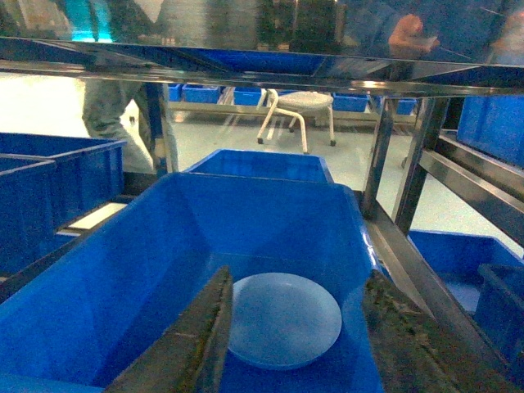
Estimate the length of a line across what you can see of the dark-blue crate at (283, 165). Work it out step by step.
Real size ≈ 32.9 cm
Edge pixels: (202, 160), (328, 169)
Size in pixels = √((328 - 202)² + (169 - 160)²) = 126 px
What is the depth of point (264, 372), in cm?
41.2
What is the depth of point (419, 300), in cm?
63.6
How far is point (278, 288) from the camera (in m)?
0.55
